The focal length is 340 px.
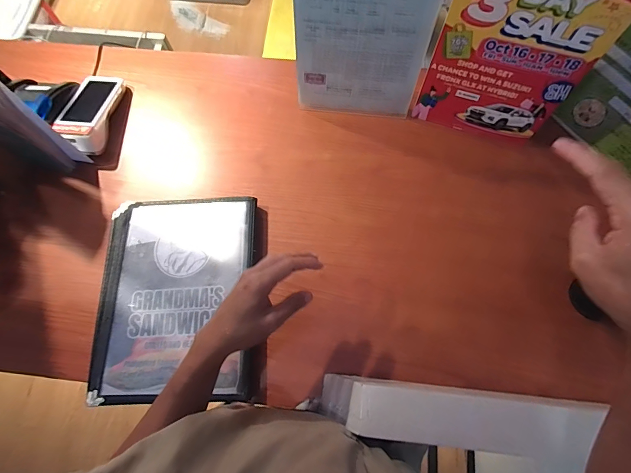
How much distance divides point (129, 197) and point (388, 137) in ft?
1.619

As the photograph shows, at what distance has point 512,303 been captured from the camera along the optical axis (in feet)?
1.702

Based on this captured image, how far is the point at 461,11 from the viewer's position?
1.534ft

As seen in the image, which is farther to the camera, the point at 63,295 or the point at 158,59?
the point at 158,59

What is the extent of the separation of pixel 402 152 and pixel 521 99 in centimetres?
20.1

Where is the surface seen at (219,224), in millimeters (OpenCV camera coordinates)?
(-160, -20, 568)

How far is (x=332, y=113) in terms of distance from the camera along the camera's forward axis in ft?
2.188

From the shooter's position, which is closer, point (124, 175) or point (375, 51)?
point (375, 51)

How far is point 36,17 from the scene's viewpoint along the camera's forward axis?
171.2 cm

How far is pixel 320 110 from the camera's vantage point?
2.195ft

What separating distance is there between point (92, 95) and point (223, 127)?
26.9 centimetres

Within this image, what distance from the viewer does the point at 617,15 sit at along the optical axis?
1.334 feet

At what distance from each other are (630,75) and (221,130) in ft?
2.307

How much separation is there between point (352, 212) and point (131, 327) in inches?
15.93

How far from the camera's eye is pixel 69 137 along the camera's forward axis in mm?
602

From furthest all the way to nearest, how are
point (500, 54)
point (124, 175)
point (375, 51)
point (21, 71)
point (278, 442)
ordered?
point (21, 71), point (124, 175), point (375, 51), point (500, 54), point (278, 442)

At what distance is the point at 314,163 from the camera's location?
638 millimetres

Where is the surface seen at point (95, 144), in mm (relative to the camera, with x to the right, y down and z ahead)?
(-409, -172, 631)

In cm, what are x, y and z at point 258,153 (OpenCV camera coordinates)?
(-10.9, -16.0, 65.2)

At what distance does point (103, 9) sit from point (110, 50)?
6.344ft

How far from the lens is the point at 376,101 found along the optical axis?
64.1cm

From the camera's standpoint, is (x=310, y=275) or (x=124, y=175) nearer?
(x=310, y=275)

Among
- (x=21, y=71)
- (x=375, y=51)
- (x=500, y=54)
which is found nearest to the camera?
(x=500, y=54)
